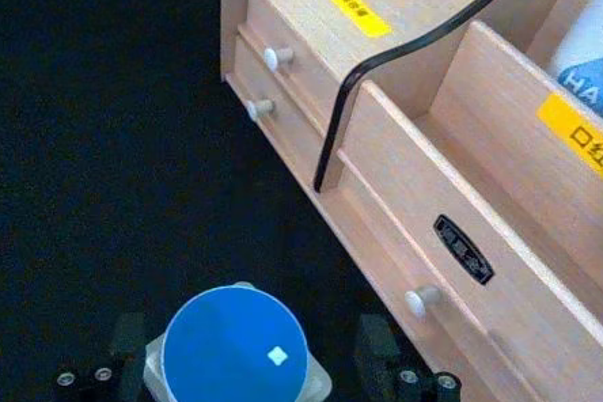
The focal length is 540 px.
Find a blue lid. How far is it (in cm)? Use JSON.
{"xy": [234, 363], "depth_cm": 19.2}
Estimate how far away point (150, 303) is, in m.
0.26
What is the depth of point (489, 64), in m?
0.24
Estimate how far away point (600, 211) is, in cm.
21.0
